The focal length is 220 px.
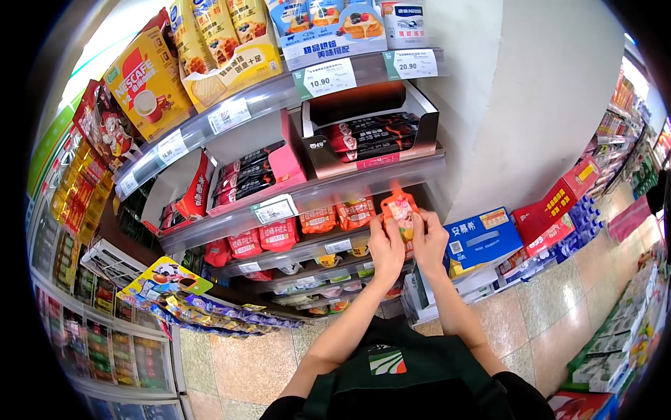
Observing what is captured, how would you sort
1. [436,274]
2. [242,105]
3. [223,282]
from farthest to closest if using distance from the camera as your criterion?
1. [223,282]
2. [436,274]
3. [242,105]

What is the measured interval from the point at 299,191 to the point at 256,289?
0.63m

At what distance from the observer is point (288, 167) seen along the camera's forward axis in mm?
285

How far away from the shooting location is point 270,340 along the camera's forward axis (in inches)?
51.43

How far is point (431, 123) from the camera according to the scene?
10.39 inches

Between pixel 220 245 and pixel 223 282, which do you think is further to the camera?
pixel 223 282

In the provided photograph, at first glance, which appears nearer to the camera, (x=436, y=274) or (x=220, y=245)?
(x=436, y=274)

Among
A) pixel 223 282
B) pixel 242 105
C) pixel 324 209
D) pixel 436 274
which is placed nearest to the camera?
pixel 242 105

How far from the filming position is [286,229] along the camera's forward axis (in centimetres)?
45.9

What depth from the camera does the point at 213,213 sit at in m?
0.31

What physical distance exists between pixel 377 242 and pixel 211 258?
1.416 feet

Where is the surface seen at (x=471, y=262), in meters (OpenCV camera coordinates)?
(0.287, 0.114, 0.467)

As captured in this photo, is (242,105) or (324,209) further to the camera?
(324,209)

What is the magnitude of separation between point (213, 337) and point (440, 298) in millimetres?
1875

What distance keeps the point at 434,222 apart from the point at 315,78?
11.63 inches

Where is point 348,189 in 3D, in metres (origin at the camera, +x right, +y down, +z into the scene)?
(-0.012, -0.058, 0.453)

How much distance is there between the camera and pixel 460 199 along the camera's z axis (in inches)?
16.85

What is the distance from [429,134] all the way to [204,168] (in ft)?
1.32

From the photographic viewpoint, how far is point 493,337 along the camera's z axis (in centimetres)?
112.7

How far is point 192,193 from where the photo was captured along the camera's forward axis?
293 millimetres

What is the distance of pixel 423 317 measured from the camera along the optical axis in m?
0.76

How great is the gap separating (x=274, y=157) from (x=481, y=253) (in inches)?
20.03

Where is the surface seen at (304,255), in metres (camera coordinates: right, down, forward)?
(-0.127, 0.099, 0.537)
